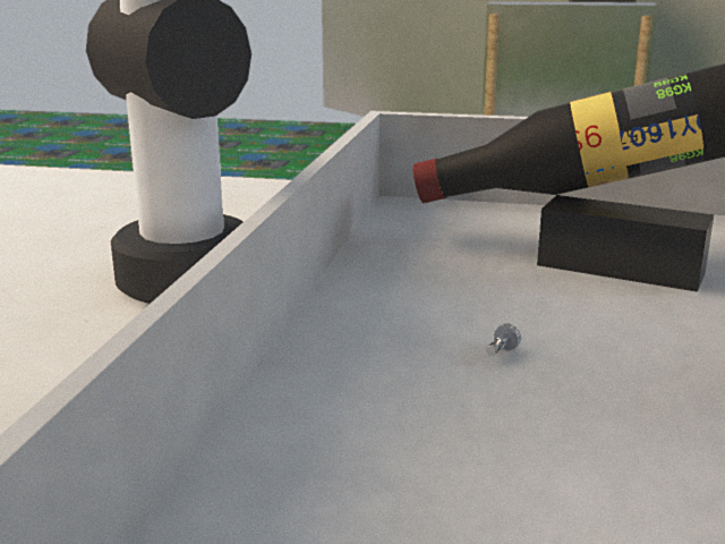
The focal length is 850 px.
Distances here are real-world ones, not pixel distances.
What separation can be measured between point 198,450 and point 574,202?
326 millimetres

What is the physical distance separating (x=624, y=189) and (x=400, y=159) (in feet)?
0.616

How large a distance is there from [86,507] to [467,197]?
1.651 feet

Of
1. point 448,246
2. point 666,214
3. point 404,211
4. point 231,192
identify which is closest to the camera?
point 666,214

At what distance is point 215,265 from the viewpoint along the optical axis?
0.372 m

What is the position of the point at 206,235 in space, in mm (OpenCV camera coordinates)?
(-98, -23, 529)

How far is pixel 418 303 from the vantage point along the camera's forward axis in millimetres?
516

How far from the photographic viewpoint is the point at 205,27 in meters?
0.478

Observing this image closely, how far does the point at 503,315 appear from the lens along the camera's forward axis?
0.498 metres

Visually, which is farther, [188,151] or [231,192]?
[231,192]

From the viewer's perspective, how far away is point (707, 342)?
463mm

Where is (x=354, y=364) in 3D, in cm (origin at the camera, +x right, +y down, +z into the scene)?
(-0.4, 4.8, 44.0)

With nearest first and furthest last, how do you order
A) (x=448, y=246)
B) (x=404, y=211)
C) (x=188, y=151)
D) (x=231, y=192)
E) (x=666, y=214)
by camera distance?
(x=188, y=151) < (x=666, y=214) < (x=448, y=246) < (x=404, y=211) < (x=231, y=192)

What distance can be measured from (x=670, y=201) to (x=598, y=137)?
0.171 metres

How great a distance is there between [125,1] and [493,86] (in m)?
1.839

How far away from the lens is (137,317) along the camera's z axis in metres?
0.319

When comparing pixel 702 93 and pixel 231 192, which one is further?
pixel 231 192

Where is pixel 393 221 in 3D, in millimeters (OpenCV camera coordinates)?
(25, -40, 670)

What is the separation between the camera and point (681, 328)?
0.481 metres

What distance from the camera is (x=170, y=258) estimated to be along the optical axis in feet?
1.662

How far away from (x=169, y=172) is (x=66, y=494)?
0.908ft

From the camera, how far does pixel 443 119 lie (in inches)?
27.76

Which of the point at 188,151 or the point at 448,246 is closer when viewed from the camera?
the point at 188,151
